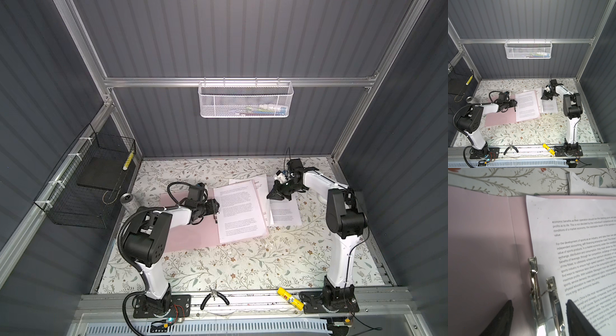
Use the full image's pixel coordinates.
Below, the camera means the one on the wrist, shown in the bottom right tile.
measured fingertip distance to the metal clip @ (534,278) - 26 mm.
